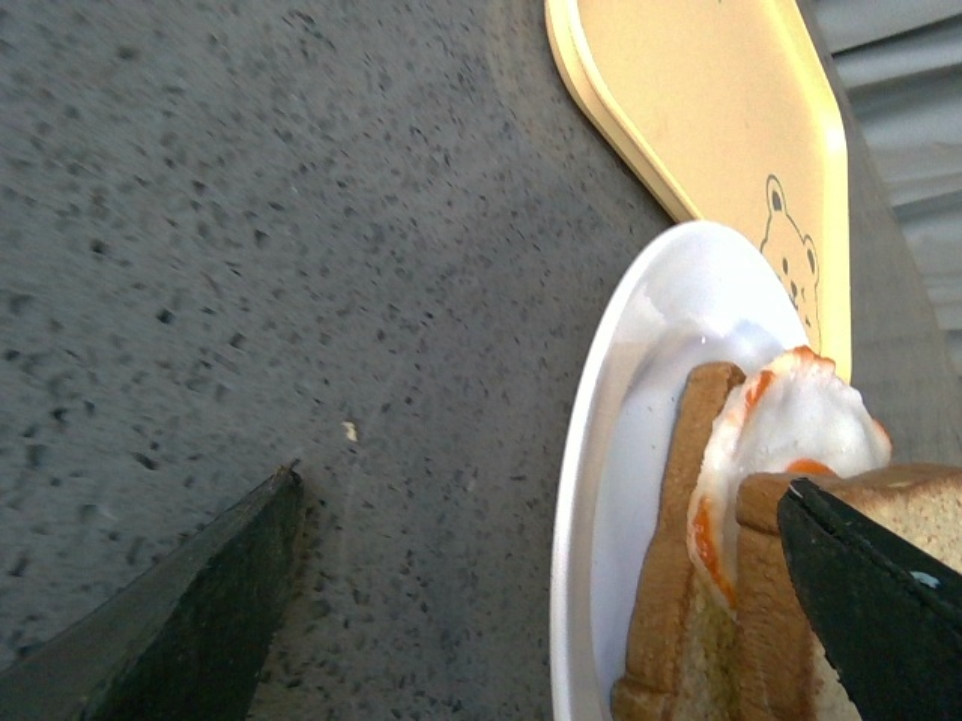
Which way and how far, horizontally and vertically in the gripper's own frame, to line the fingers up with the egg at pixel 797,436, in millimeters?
Go 91 millimeters right and 43 millimeters down.
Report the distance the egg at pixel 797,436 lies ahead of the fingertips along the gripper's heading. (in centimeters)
About 7.4 centimeters along the axis.
